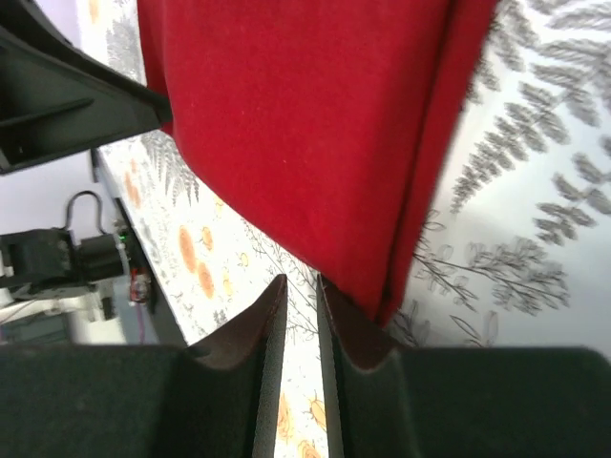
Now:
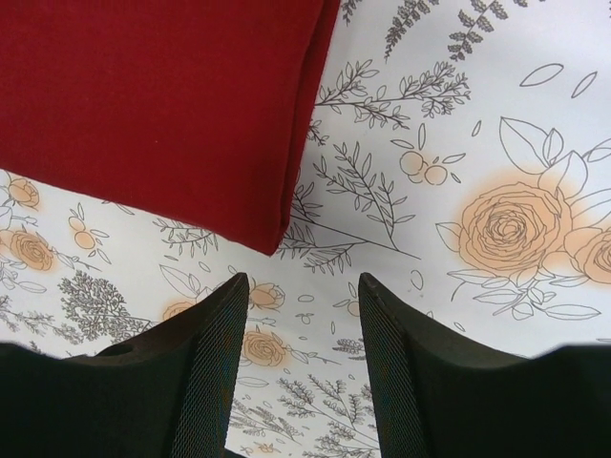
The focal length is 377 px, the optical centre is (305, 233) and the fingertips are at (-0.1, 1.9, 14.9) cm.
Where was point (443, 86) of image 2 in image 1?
[527, 273]
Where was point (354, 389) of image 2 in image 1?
out of view
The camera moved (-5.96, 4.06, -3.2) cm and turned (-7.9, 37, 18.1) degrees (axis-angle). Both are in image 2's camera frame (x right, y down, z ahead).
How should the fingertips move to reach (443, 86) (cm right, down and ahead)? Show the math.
Same point in image 1: (527, 273)
Lens distortion: small
With the camera's turn undone = (527, 273) rotated by (7.9, -37, -18.1) degrees = (259, 193)
Disparity in x = 259 - 443 = -184 px
Pixels from centre = 259 - 305 = -46 px
Depth = (focal length * move right - pixels from centre * move ahead) / disparity = (377 * (-5.96) - (-46) * (-3.2)) / (-184) = (-2246.92 - 147.2) / (-184) = -2394.12 / (-184) = 13.0 cm
Right of the camera = (x - centre x) * depth / focal length = (443 - 305) * 13.0 / 377 = 4.8 cm
Down from the camera = (y - centre y) * depth / focal length = (86 - 233) * 13.0 / 377 = -5.1 cm
From the fingertips = (right, down, depth) - fingertips = (4.8, -5.1, 13.0) - (-0.1, 1.9, 14.9) = (4.9, -7.0, -1.9) cm
Would the fingertips close on that exact spot? no
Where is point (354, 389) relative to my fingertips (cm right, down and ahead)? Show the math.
Same point in image 1: out of view, so can't triangulate
Estimated depth ~ 21.2 cm
Right of the camera = (x - centre x) * depth / focal length = (354 - 305) * 21.2 / 377 = 2.8 cm
Down from the camera = (y - centre y) * depth / focal length = (389 - 233) * 21.2 / 377 = 8.8 cm
From the fingertips = (right, down, depth) - fingertips = (2.8, 8.8, 21.2) - (-0.1, 1.9, 14.9) = (2.9, 6.9, 6.3) cm
Would the fingertips close on that exact spot? no
